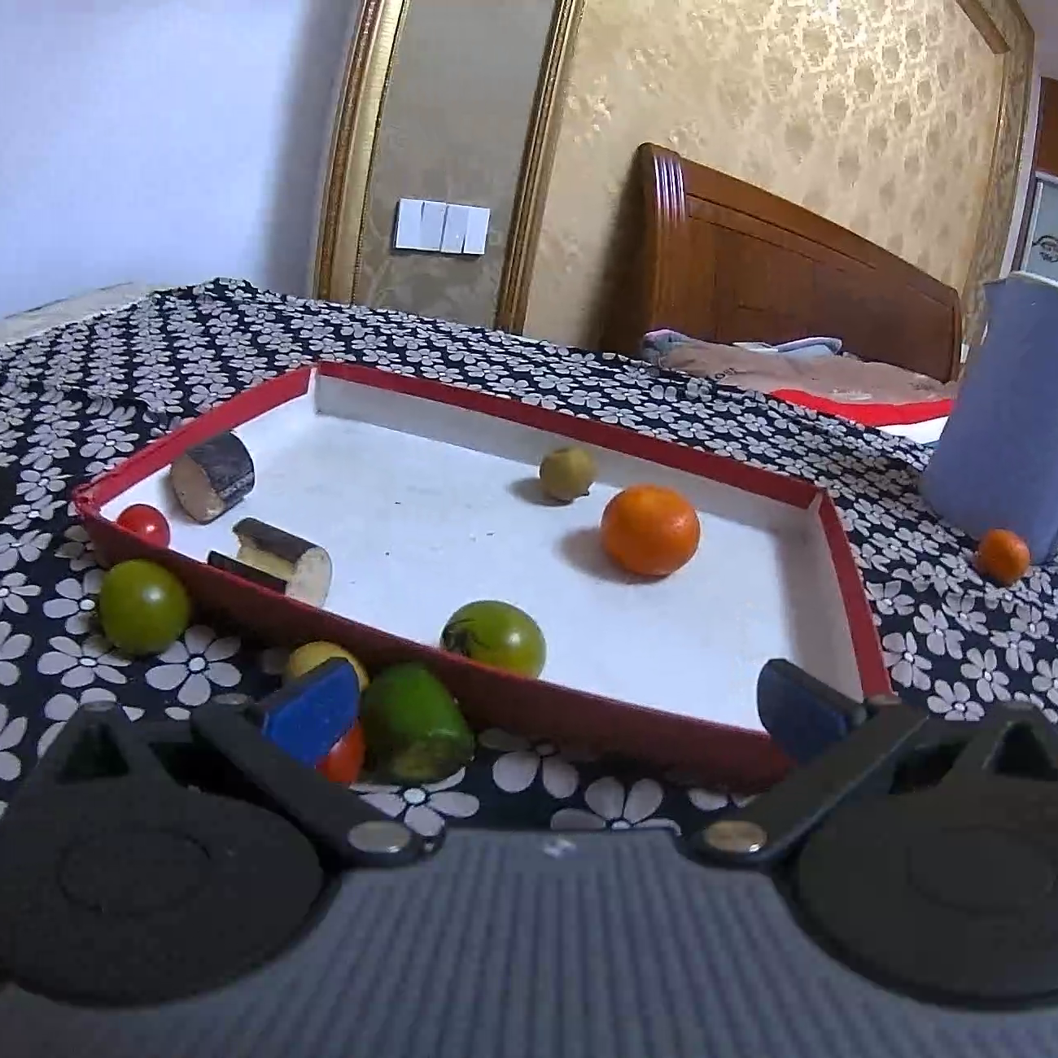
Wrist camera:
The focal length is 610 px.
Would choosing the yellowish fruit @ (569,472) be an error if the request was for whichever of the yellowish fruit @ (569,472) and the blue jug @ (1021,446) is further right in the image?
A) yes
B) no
A)
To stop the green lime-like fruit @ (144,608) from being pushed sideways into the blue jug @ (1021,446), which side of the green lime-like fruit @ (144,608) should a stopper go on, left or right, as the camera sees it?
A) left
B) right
B)
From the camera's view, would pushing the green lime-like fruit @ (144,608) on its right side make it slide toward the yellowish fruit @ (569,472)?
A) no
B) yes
A)
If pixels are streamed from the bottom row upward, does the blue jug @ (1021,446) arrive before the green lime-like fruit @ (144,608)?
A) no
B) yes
A)
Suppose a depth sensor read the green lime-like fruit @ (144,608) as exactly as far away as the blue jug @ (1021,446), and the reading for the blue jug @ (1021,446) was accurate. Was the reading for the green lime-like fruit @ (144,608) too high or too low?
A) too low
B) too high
B)
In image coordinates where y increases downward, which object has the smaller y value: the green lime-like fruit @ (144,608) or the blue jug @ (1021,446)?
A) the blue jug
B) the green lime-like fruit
A)
